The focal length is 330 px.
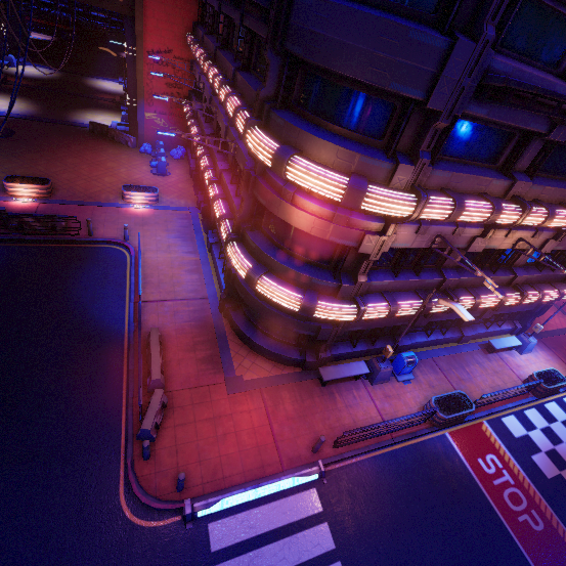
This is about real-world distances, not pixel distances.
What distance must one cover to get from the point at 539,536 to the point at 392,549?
20.8 feet

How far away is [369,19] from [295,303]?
852 centimetres

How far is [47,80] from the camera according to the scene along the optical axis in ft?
117

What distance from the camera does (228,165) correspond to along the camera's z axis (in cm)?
1711

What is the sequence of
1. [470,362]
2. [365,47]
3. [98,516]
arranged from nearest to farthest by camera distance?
[365,47], [98,516], [470,362]

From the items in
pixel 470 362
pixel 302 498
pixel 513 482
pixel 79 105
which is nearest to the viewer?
pixel 302 498

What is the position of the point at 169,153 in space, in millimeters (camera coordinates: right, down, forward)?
(-10246, -11842, 29567)

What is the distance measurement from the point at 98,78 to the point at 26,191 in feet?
98.2

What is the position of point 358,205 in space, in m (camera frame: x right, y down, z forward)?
(2.18, -2.24, 9.20)

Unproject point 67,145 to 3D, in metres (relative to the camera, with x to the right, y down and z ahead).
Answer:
(-16.94, -10.85, 25.94)

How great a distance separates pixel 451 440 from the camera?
1479cm

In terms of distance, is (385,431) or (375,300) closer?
(375,300)

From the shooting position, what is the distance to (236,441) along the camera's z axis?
12.5 m

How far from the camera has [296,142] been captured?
31.8ft

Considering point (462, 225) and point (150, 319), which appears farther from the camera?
point (150, 319)

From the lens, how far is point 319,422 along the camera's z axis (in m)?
13.8

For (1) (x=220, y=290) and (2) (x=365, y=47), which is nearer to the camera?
(2) (x=365, y=47)

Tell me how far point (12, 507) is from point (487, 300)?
1903cm

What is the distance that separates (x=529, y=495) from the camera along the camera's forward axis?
1372 centimetres

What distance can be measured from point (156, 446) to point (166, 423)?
0.84m

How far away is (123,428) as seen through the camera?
12.1 m

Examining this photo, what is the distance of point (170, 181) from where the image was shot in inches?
1012

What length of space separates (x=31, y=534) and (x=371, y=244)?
12.9m
